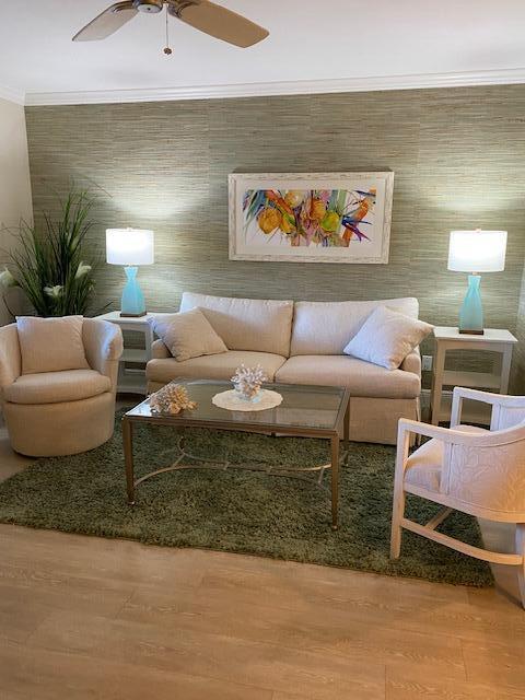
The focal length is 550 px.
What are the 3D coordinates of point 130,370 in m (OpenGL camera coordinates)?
(-1.18, -0.18, -4.88)

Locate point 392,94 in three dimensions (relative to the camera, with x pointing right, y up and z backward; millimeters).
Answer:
(957, 1885, -4031)

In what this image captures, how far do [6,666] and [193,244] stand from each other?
3434 mm

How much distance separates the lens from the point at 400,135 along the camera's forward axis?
4.09 metres

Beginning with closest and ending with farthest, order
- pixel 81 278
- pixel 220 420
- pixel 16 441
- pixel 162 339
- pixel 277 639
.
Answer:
pixel 277 639, pixel 220 420, pixel 16 441, pixel 162 339, pixel 81 278

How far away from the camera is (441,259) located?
4199 mm

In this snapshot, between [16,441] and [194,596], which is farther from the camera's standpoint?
[16,441]

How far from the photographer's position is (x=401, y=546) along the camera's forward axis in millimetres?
2449

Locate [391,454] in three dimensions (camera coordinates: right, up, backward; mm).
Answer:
(812, -660, -3453)

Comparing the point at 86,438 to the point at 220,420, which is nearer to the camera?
the point at 220,420

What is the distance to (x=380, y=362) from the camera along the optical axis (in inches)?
141

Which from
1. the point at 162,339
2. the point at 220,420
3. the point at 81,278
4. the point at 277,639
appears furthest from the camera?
the point at 81,278

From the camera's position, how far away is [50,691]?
1712mm

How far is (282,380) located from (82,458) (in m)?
1.35

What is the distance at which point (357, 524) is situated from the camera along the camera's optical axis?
263 cm

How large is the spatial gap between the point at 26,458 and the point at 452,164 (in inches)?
141

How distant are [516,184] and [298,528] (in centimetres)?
298

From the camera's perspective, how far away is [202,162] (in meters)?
4.49

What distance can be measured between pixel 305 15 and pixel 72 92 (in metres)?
2.53

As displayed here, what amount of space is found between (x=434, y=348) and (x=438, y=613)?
8.11ft

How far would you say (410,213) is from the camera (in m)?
4.19

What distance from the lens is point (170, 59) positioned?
362cm
